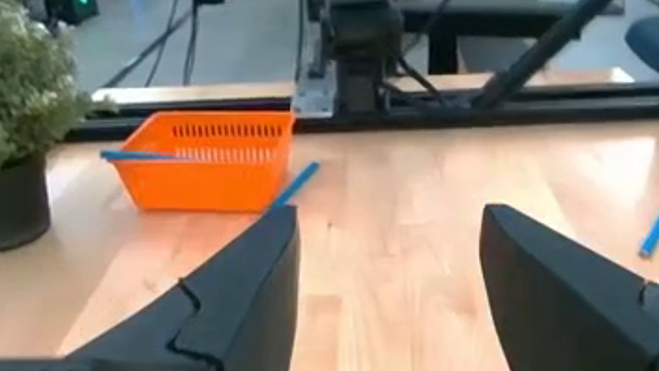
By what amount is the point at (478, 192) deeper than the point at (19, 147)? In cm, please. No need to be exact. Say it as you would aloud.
Nine centimetres.

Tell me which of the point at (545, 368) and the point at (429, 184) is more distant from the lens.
The point at (429, 184).

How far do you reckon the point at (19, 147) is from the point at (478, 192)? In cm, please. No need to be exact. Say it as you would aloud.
Thirty-nine centimetres.

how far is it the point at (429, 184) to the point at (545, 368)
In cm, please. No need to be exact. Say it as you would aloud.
Fifty centimetres.

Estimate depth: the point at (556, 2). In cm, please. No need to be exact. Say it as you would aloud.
Eighty-nine centimetres.

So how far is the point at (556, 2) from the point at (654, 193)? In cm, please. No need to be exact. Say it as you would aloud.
Forty-six centimetres.

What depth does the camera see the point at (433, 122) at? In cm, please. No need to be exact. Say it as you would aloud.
Sixty-nine centimetres.

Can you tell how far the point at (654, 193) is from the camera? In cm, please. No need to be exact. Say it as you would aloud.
Fifty-four centimetres.

